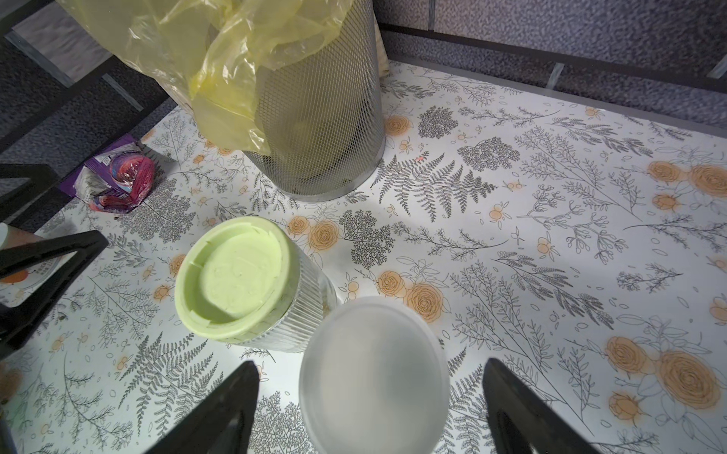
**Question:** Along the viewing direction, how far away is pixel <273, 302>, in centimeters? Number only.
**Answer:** 15.9

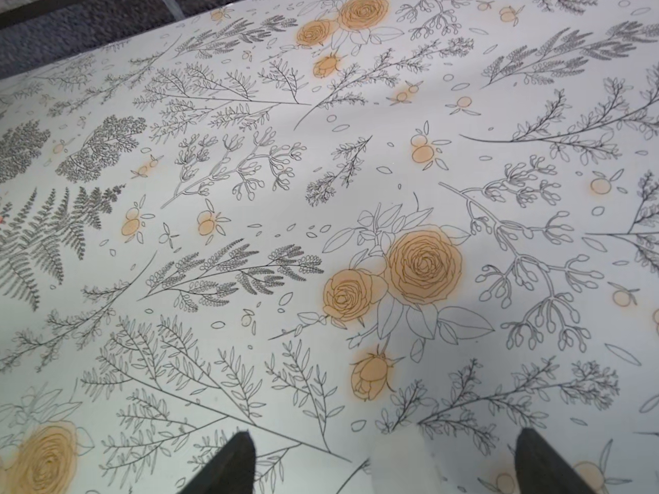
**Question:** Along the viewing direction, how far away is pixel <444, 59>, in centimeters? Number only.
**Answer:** 22.4

